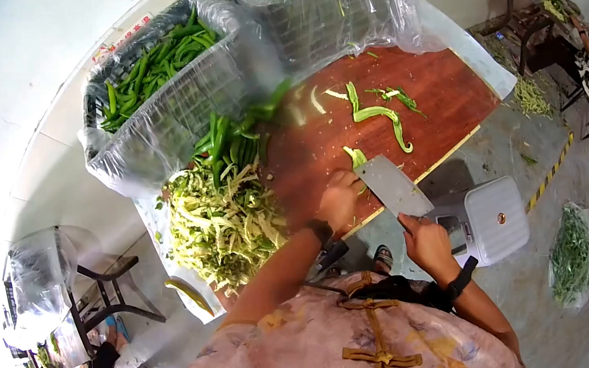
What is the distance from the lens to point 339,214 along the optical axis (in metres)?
0.469

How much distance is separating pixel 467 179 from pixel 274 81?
121.7 centimetres

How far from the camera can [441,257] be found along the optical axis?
342 mm

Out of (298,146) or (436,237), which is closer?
(436,237)

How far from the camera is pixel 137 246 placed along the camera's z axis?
1385mm

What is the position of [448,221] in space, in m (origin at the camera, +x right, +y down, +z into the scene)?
(0.858, 0.199, 1.161)

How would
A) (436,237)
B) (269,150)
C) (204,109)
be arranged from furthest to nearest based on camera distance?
1. (269,150)
2. (204,109)
3. (436,237)

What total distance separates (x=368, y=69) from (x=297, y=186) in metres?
0.383

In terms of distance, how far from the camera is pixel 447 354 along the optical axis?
17.1 centimetres

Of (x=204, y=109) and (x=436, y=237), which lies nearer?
(x=436, y=237)

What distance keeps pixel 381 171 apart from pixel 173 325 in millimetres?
1516

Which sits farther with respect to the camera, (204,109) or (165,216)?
(165,216)

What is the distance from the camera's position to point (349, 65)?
24.32 inches

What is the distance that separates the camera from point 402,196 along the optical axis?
480mm

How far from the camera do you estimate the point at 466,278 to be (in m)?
0.316

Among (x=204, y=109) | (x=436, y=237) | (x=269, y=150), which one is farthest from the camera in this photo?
(x=269, y=150)

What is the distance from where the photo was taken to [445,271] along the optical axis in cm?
32.8

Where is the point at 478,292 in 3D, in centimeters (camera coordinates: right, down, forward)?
(30.1, 17.4, 28.8)

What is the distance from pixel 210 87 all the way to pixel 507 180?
1063 millimetres

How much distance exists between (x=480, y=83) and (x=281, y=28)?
0.591 metres

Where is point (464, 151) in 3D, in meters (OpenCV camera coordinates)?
(0.999, -0.209, 1.191)

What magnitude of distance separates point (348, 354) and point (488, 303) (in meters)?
0.279

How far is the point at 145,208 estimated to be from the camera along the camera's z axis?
64.4 cm
